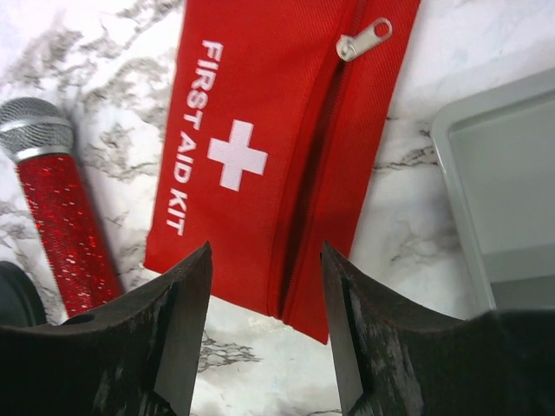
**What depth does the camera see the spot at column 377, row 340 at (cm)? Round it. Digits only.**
7

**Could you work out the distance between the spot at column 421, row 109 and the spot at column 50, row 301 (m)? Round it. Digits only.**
0.35

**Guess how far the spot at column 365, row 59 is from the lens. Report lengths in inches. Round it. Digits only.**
6

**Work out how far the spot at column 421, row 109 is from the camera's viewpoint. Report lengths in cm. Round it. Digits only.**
17

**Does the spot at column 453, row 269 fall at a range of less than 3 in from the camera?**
No.

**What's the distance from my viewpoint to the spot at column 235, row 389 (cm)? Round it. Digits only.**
24

